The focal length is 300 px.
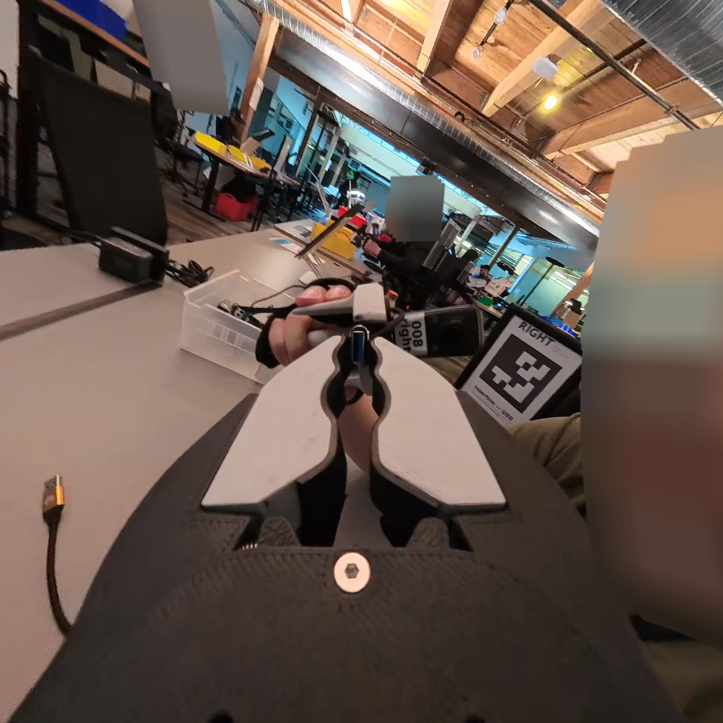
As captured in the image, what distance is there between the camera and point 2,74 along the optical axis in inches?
57.59

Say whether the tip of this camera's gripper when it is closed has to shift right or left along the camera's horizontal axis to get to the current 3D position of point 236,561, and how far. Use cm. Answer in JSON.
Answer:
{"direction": "left", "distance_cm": 2.1}

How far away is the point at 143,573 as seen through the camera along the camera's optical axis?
0.175ft

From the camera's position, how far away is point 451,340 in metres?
0.27

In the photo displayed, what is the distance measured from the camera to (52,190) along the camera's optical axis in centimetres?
231.6

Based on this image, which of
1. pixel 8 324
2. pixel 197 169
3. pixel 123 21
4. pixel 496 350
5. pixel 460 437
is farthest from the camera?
pixel 197 169

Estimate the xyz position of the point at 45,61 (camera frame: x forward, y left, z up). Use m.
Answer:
(0.606, 0.631, 0.599)

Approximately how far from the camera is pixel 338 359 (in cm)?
11.2

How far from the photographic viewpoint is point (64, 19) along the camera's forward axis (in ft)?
4.86

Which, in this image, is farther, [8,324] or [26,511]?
[8,324]

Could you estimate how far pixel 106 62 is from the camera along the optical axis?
5.369 feet

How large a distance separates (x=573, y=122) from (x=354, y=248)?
4647mm

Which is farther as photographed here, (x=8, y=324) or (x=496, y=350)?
(x=496, y=350)

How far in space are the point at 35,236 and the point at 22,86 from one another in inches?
29.83

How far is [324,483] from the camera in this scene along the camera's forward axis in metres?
0.07

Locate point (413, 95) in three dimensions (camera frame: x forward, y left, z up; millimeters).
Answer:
(4768, -820, 4182)

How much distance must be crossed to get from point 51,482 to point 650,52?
481.7cm

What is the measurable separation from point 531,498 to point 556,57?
501.4 cm

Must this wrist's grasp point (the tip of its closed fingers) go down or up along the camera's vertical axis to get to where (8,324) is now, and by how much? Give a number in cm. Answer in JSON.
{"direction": "up", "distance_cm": 3.9}

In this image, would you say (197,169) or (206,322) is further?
(197,169)

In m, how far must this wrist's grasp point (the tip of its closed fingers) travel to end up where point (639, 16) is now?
2.95

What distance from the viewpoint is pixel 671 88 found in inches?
113.46

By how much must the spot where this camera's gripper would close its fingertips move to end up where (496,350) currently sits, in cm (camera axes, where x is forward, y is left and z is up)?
(69.1, -37.3, 2.1)

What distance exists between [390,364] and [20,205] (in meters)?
2.89

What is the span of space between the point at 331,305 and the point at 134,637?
15.4cm

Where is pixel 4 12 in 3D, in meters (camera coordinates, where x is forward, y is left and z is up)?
(3.252, 3.825, 3.736)

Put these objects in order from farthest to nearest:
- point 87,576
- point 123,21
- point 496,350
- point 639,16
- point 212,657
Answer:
point 639,16
point 123,21
point 496,350
point 87,576
point 212,657
